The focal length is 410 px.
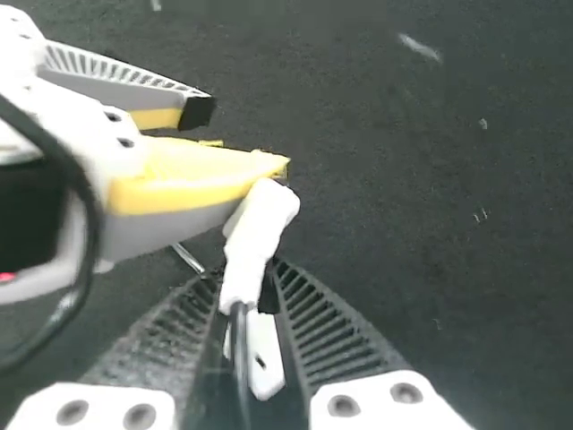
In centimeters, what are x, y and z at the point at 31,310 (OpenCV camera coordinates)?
(-12.0, 4.9, 19.6)

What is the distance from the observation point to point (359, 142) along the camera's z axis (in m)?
0.243

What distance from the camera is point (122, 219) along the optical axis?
8.7 cm

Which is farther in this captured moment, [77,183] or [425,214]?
[425,214]

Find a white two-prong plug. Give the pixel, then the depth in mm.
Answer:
[260,224], 106 mm

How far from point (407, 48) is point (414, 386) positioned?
26.2 cm

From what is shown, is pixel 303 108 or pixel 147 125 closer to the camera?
pixel 147 125

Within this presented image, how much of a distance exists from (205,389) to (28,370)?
141 mm

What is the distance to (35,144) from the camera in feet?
0.238

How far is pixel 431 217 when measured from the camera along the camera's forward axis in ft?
0.708

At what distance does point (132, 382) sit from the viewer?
0.257 feet

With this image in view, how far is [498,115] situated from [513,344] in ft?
0.460

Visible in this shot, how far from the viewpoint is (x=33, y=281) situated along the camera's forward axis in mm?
87

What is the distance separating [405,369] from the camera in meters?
0.082

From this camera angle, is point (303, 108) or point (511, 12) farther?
point (511, 12)

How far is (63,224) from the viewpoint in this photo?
8.3 centimetres

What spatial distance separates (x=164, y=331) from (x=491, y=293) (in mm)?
162

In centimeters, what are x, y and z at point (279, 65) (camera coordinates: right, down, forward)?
(-0.1, -9.9, 28.1)
